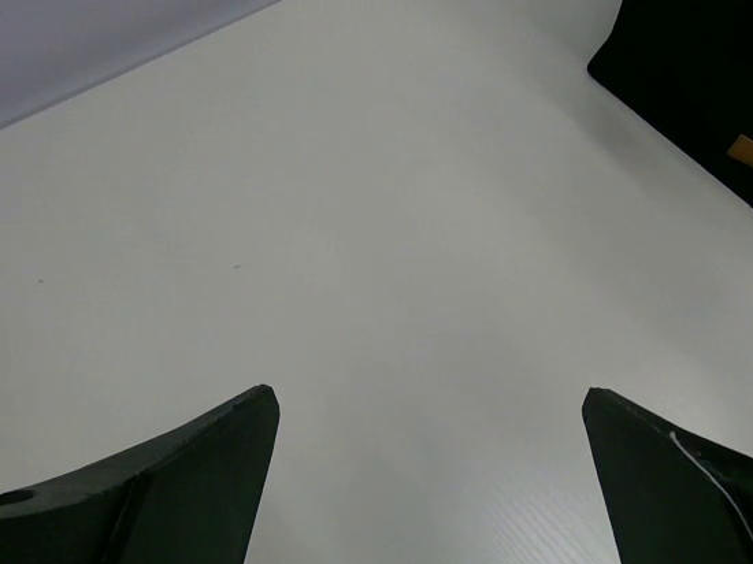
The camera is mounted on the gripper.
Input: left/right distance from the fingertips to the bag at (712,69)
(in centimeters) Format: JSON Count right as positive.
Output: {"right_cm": 21.8}
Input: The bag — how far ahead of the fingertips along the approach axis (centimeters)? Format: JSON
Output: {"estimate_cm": 35.6}
